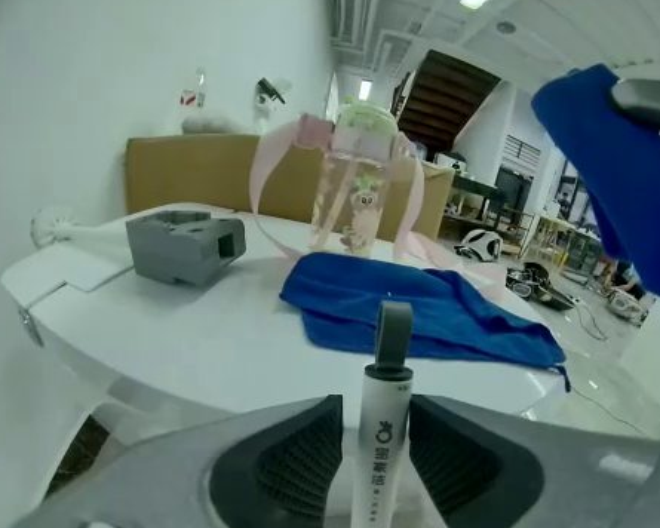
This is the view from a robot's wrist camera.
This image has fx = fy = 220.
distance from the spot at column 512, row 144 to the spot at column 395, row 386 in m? 4.931
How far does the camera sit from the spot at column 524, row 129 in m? 2.829
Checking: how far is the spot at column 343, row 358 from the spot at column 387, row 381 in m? 0.062
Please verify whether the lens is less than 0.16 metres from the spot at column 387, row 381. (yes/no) Yes
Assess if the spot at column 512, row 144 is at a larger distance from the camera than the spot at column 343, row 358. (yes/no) Yes
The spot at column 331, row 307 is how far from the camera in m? 0.181
